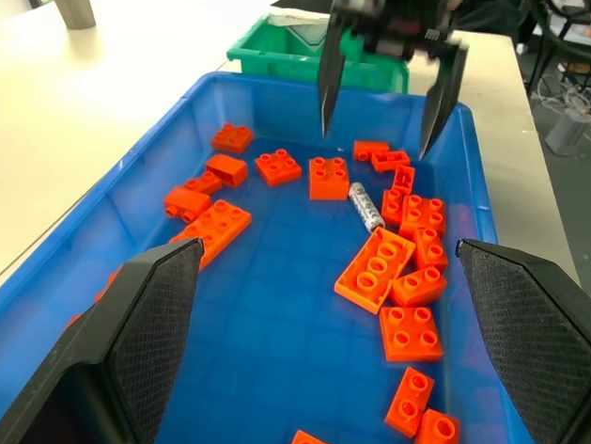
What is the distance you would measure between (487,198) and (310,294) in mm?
117

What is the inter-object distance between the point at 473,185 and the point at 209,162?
0.20 metres

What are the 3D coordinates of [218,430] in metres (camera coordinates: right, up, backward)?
(-0.037, -0.100, -0.177)

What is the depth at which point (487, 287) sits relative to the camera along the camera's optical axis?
8.6 cm

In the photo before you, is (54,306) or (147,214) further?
(147,214)

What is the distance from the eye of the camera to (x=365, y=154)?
1.053 feet

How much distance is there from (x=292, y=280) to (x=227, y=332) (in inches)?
2.01

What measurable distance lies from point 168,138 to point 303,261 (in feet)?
0.43

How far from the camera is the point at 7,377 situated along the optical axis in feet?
0.55

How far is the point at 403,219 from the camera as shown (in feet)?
0.82

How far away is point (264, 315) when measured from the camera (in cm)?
21.9

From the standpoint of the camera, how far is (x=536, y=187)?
303mm

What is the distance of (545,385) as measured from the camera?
0.07m

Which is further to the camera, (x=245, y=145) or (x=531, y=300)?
(x=245, y=145)

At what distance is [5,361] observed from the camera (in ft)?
0.54

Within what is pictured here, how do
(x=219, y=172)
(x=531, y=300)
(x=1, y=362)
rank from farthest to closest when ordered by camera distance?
(x=219, y=172)
(x=1, y=362)
(x=531, y=300)

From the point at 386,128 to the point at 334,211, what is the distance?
0.310 feet

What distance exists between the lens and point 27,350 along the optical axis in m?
0.17

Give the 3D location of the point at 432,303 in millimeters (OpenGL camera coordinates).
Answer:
(82, -48, -219)

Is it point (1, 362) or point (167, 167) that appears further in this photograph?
point (167, 167)

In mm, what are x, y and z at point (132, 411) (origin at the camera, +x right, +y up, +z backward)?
(-27, -31, -61)

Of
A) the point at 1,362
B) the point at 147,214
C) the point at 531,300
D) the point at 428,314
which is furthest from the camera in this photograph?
the point at 147,214

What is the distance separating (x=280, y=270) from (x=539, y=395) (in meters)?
0.18
